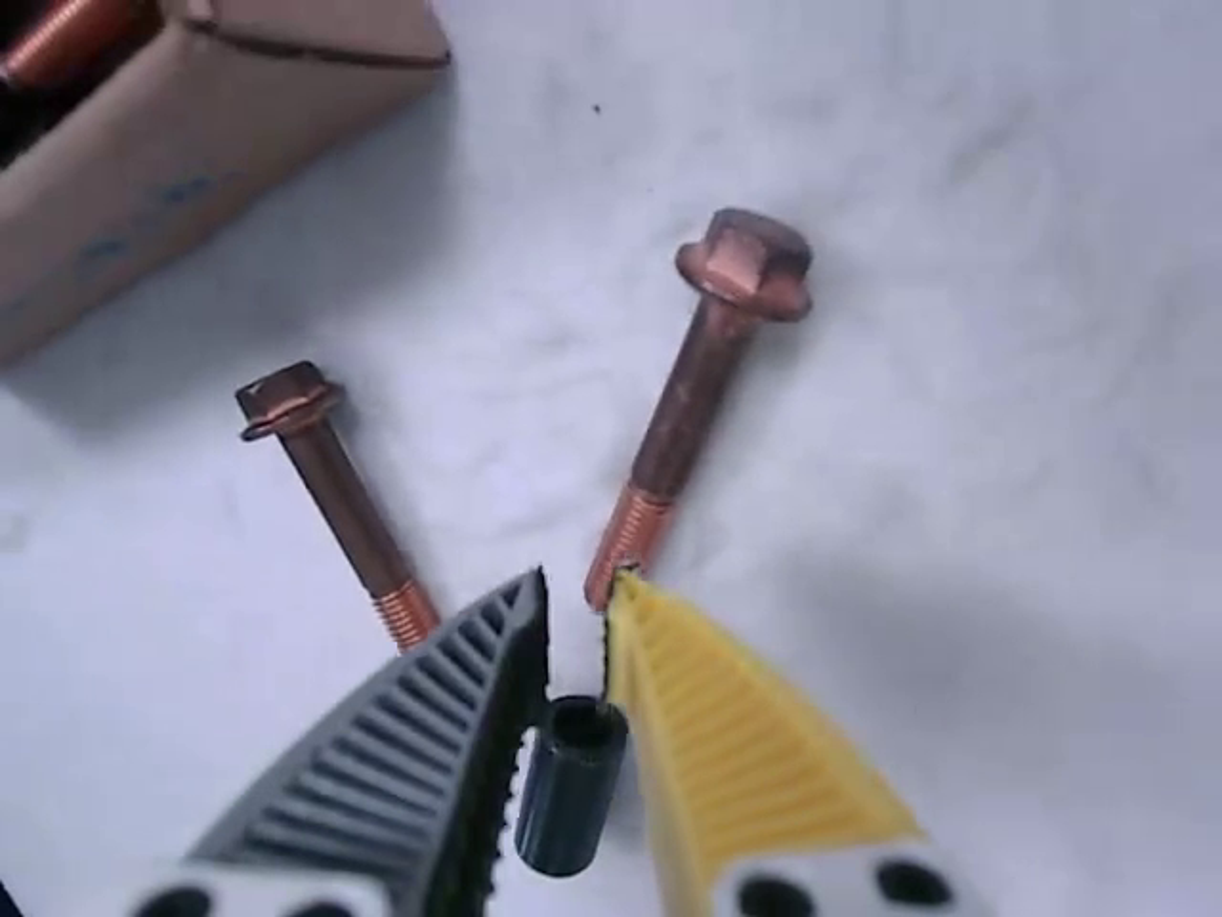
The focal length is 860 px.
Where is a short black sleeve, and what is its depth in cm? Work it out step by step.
Position in the image: (569, 786)
Endpoints: (547, 876), (592, 698)
Apparent size = √((592 − 547)² + (876 − 698)²) = 184 px
True size ≈ 3.8 cm
Distance = focal length × true size ÷ apparent size = 860 × 3.8 ÷ 184 = 17.8 cm
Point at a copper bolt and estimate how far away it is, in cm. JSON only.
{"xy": [699, 413], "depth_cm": 13.6}
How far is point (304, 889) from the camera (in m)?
0.074
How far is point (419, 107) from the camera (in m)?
0.143
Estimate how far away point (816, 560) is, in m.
0.145
